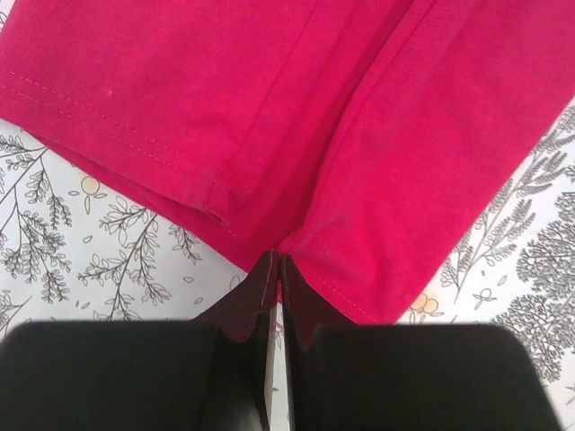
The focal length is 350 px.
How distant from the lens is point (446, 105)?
0.529ft

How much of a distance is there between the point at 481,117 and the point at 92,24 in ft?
0.59

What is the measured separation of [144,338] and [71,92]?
162mm

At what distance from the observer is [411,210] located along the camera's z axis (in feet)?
0.56

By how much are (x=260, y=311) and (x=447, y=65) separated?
0.465 ft

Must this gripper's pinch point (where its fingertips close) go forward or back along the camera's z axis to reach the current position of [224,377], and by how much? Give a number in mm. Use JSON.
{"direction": "back", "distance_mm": 110}

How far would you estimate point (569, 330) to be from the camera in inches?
7.64

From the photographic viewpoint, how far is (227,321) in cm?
7.7

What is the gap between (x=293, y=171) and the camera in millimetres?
167

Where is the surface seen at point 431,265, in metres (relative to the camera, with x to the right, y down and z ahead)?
(0.077, 0.024, 0.178)

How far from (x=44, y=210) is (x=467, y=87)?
0.690 ft

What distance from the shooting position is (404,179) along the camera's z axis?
0.552ft

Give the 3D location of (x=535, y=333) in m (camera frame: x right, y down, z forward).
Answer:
(0.143, 0.064, 0.194)

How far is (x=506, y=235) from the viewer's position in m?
0.18

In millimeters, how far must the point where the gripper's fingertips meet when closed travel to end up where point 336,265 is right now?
37

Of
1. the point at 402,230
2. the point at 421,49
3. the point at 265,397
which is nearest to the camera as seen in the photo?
the point at 265,397

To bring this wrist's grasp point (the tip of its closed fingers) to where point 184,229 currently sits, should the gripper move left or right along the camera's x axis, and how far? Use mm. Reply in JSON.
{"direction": "left", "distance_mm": 47}

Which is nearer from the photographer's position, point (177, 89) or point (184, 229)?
point (177, 89)

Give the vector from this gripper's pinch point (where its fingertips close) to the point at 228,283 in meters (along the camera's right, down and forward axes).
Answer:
(-0.026, 0.016, 0.034)

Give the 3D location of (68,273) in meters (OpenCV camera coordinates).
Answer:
(-0.110, 0.028, 0.181)

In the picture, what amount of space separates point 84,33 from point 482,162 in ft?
0.62

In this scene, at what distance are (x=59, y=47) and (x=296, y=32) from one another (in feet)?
0.34

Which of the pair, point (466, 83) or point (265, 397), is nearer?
point (265, 397)

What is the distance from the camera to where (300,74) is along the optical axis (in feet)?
0.50

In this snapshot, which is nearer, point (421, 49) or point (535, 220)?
point (421, 49)

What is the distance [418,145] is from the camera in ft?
0.54

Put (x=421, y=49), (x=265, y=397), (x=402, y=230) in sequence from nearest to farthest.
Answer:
(x=265, y=397) → (x=421, y=49) → (x=402, y=230)
